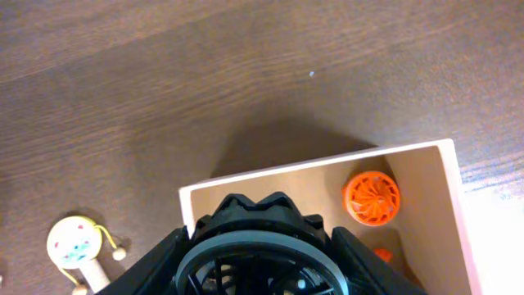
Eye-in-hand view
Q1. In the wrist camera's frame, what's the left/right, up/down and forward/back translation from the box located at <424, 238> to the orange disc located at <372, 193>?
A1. 37mm to the left, 35mm up, 22mm forward

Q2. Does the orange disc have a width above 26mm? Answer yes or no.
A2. Yes

